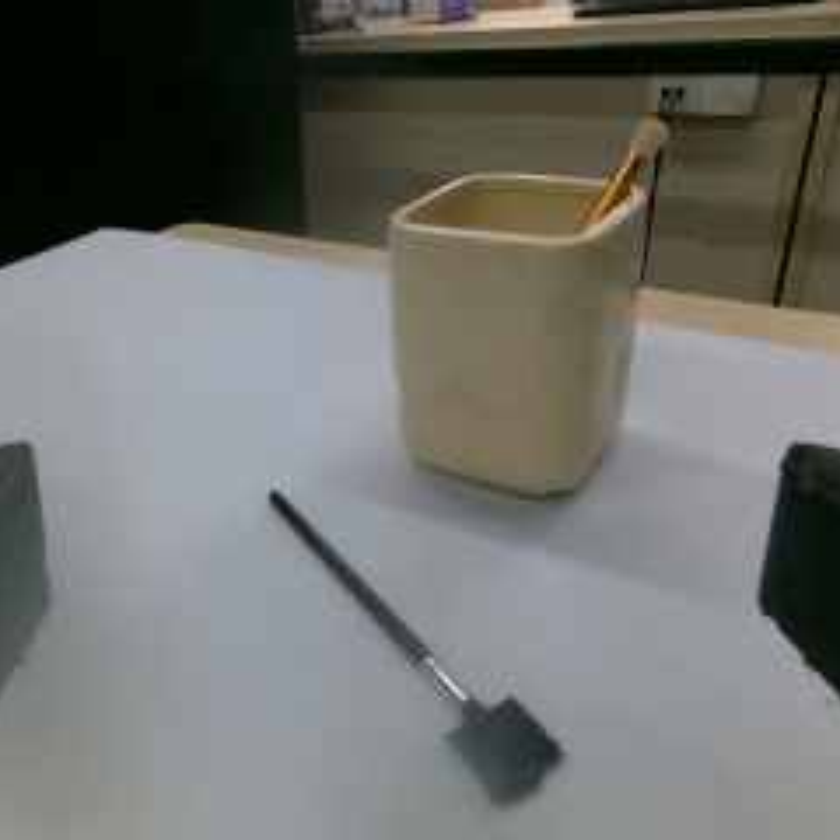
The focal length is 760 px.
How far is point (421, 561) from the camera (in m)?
0.28
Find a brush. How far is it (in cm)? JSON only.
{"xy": [502, 743], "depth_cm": 21.2}
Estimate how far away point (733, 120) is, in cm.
130.0
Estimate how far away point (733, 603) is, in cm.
25.3
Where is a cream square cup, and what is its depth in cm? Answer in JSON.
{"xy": [512, 288], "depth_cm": 26.1}
